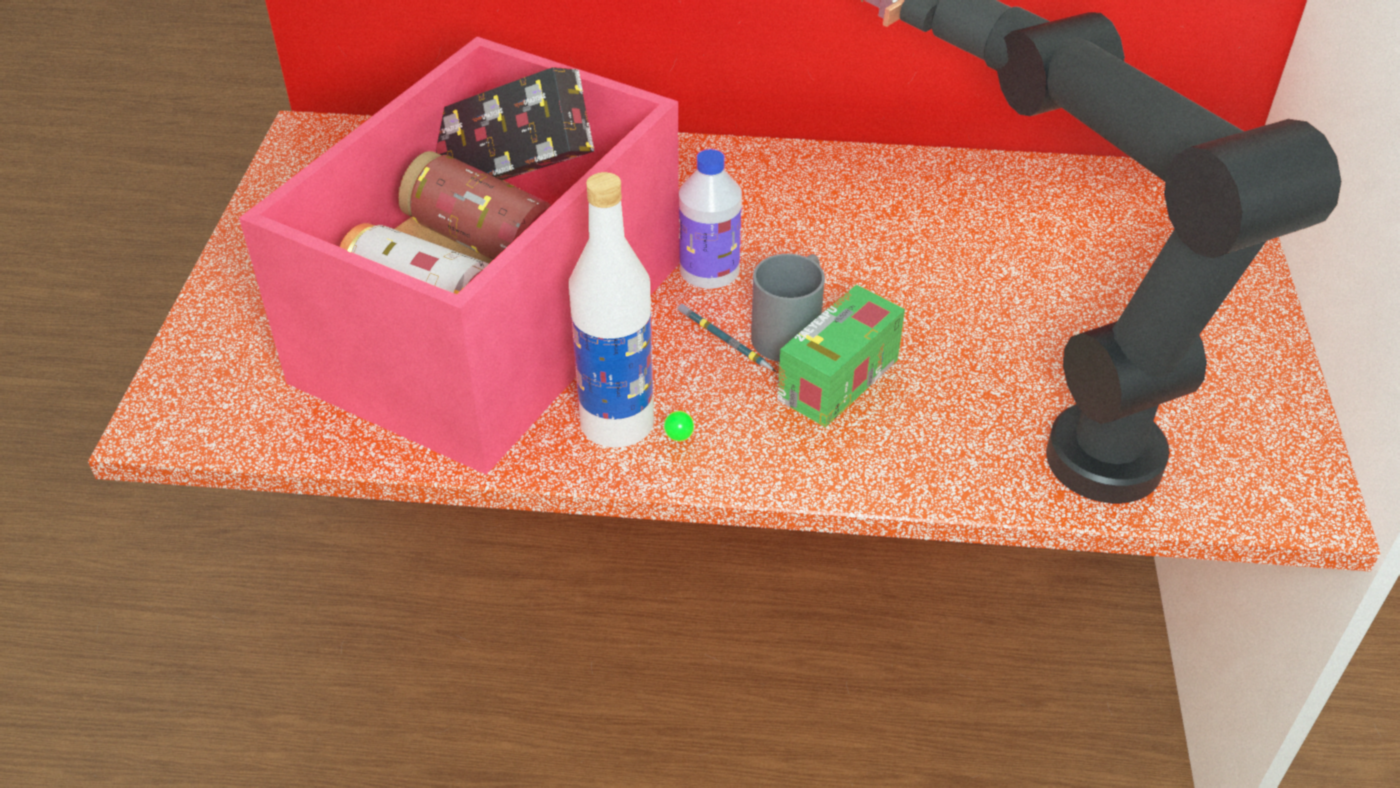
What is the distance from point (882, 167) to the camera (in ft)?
5.778

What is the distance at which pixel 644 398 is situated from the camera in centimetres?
139.0

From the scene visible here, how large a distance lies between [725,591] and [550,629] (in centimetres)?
26.3

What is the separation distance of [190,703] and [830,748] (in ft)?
2.897

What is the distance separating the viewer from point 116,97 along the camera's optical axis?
9.853ft

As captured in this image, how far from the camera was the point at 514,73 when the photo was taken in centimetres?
154.8

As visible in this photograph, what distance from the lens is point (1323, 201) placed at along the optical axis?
107.3 cm

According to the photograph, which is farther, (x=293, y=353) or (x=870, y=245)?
(x=870, y=245)

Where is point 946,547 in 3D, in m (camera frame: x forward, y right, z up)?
(2.132, 0.376, -0.234)

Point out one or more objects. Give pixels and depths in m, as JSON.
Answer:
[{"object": "ball", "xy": [679, 426], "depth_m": 1.403}, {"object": "box", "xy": [519, 125], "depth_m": 1.474}]

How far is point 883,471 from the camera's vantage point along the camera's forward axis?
1.396 meters

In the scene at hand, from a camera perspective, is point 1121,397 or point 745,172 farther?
point 745,172

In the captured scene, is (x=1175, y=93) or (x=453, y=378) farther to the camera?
(x=453, y=378)

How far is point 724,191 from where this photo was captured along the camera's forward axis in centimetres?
151.8

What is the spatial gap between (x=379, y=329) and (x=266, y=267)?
0.137m

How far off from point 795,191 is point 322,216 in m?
0.593

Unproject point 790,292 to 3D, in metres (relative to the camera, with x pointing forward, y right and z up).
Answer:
(1.532, 0.099, 0.111)

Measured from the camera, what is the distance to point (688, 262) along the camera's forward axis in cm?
158.0
